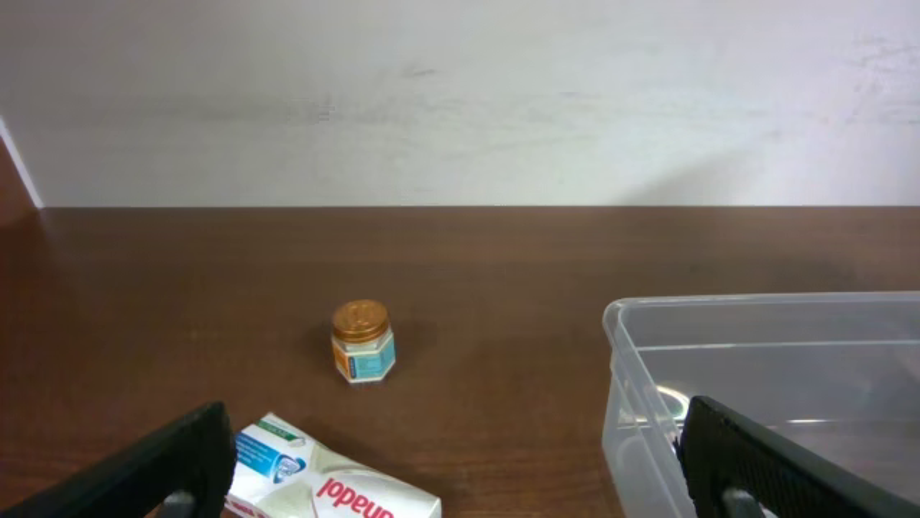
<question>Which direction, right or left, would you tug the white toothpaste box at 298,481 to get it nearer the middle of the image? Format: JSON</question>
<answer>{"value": "right"}</answer>
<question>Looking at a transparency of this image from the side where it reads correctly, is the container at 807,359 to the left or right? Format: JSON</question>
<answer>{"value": "right"}</answer>
